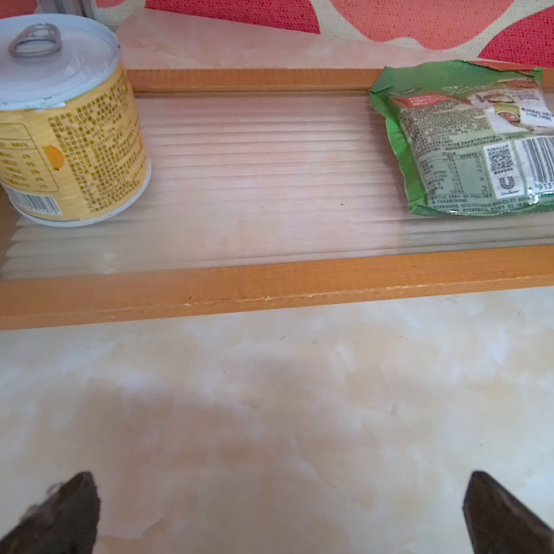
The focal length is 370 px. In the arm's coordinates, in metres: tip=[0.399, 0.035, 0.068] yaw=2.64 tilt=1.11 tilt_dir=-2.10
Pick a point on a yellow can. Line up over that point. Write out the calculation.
Yellow can: pixel (45, 124)
Spot straight below the gripper: (275, 517)
Offset right in the picture ≈ -0.099 m
Offset up in the picture ≈ 0.124 m
Picture right, in the arm's axes = (cos(yaw), sin(yaw)) = (cos(2.64), sin(2.64)) = (-0.877, 0.481)
Picture up, in the arm's axes = (-sin(yaw), cos(yaw)) = (-0.481, -0.877)
Move = offset right × picture right + offset up × picture up = -0.099 × (-0.877, 0.481) + 0.124 × (-0.481, -0.877) = (0.027, -0.156) m
Goal = tip + move = (0.399, 0.035) + (0.027, -0.156) = (0.426, -0.121) m
Distance to move = √(0.027² + (-0.156)²) = 0.158 m
Lined up to begin with (within 0.02 m)? 0.158 ≥ 0.02, so no
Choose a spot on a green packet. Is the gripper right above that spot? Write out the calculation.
Green packet: pixel (495, 135)
Spot straight below the gripper: (275, 517)
Offset right in the picture ≈ 0.118 m
Offset up in the picture ≈ 0.166 m
Picture right, in the arm's axes = (cos(yaw), sin(yaw)) = (cos(2.64), sin(2.64)) = (-0.877, 0.481)
Picture up, in the arm's axes = (-sin(yaw), cos(yaw)) = (-0.481, -0.877)
Move = offset right × picture right + offset up × picture up = 0.118 × (-0.877, 0.481) + 0.166 × (-0.481, -0.877) = (-0.183, -0.089) m
Goal = tip + move = (0.399, 0.035) + (-0.183, -0.089) = (0.216, -0.054) m
Distance to move = √((-0.183)² + (-0.089)²) = 0.203 m
Lined up (within 0.02 m)? 0.203 ≥ 0.02, so no
